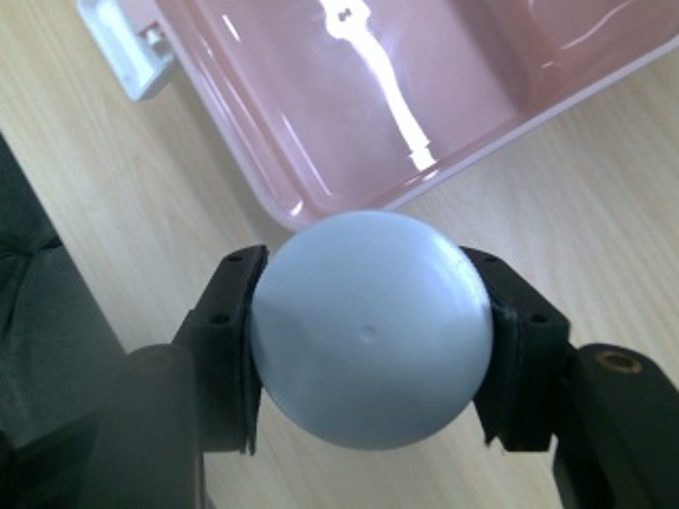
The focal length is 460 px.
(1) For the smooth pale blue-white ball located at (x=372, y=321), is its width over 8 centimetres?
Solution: No
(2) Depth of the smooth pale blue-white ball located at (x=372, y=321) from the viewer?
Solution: The smooth pale blue-white ball located at (x=372, y=321) sits about 77 millimetres away.
